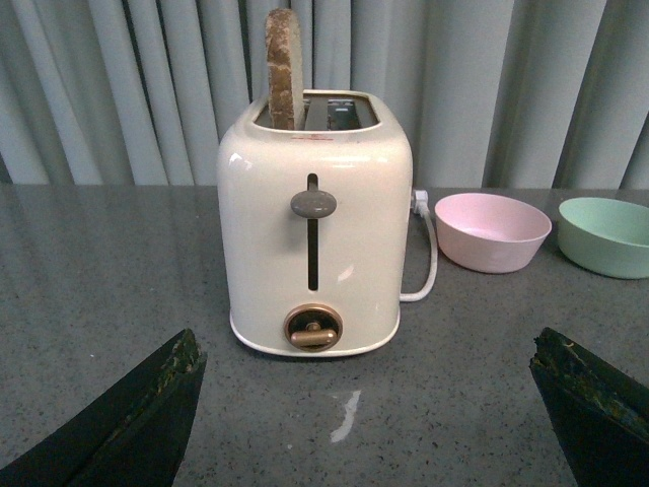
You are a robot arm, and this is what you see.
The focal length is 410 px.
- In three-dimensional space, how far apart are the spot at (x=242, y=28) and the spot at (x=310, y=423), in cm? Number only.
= 47.5
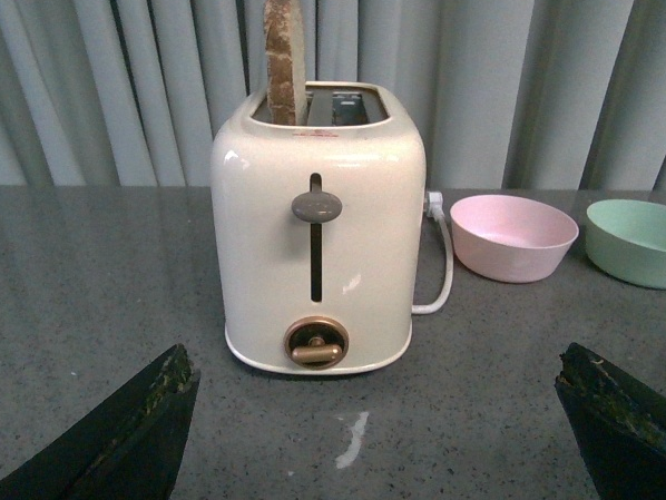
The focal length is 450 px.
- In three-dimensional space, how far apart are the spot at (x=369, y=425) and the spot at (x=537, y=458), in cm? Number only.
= 9.6
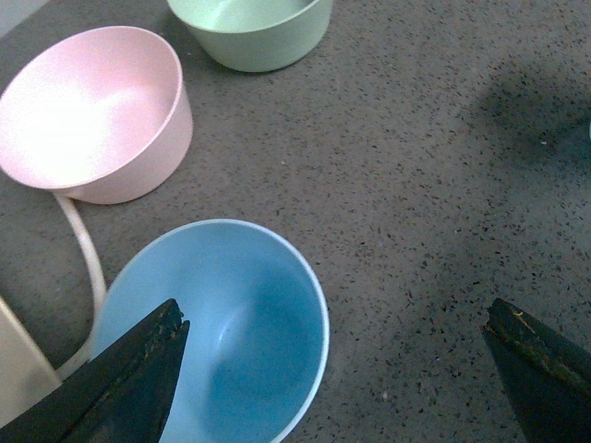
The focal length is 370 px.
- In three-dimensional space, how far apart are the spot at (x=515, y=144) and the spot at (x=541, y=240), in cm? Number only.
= 6.0
